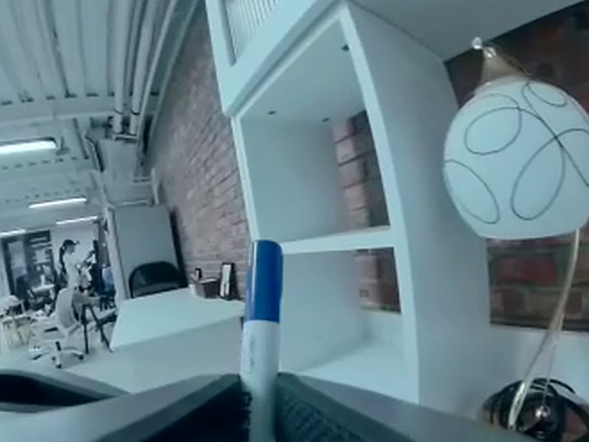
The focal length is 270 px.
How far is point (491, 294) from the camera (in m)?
0.388
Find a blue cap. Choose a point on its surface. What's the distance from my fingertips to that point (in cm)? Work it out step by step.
Where the fingertips would meet: pixel (248, 371), depth ≈ 10.7 cm
Blue cap: pixel (264, 287), depth ≈ 12.0 cm
Forward = object depth − fingertip depth = 12.0 − 10.7 = 1.3 cm
Right of the fingertips ≈ 0.7 cm
Down from the fingertips ≈ -3.4 cm
Distance = √(forward² + right² + down²) = √(1.3² + 0.7² + (-3.4)²) = 3.7 cm
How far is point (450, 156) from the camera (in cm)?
18.2
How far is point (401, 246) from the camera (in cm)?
22.5
